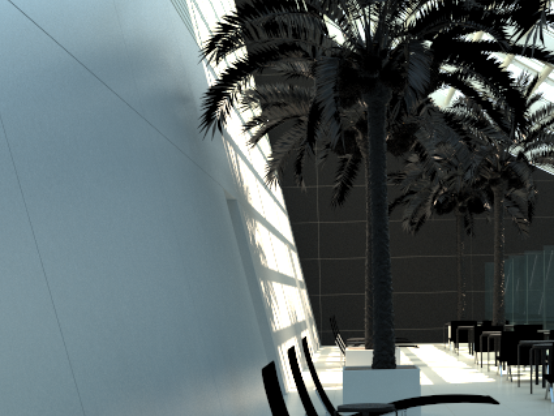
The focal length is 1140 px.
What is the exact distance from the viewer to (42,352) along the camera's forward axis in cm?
528

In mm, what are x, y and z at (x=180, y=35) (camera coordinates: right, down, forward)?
(-1318, -2311, 16807)

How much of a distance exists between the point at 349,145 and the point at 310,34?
623cm

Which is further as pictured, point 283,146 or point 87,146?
point 283,146

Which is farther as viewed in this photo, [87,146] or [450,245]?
[450,245]

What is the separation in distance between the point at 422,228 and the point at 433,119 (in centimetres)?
2050

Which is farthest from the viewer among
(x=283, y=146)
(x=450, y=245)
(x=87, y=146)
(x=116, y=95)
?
(x=450, y=245)

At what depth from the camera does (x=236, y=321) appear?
46.0 feet

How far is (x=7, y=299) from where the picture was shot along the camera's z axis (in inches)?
197

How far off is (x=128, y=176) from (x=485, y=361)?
19.2m

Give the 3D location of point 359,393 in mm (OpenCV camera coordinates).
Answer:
(1033, 2318, 14316)

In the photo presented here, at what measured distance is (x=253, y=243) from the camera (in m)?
20.3

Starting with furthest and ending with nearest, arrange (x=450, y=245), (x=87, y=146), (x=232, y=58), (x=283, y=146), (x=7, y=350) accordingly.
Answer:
(x=450, y=245) > (x=232, y=58) > (x=283, y=146) > (x=87, y=146) > (x=7, y=350)

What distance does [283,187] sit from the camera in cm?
3999

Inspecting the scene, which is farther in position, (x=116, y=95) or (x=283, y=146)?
(x=283, y=146)

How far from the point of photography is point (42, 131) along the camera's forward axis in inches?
261

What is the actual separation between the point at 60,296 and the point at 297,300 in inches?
994

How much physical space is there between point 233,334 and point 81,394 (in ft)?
25.0

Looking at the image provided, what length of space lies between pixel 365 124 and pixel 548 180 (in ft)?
67.8

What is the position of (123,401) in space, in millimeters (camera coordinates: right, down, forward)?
(-903, 1114, 6624)

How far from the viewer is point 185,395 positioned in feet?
28.9

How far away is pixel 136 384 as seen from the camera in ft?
23.4

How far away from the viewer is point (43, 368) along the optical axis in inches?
206
